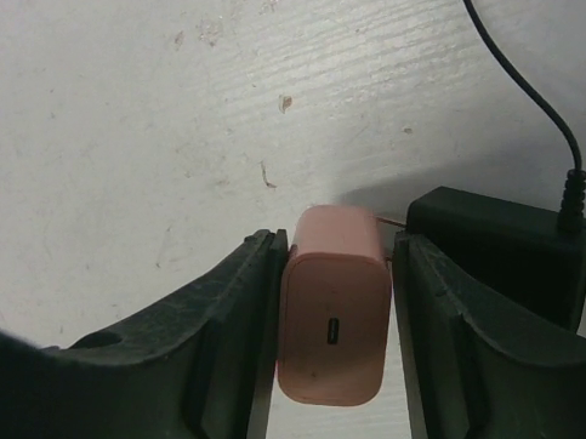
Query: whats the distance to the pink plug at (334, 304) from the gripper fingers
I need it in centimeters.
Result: 2.6 cm
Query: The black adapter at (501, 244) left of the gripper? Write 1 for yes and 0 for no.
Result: 0
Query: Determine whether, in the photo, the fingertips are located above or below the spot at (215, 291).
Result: above
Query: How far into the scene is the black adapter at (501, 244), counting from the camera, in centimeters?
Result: 14.0 cm
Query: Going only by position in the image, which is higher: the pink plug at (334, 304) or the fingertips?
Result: the fingertips
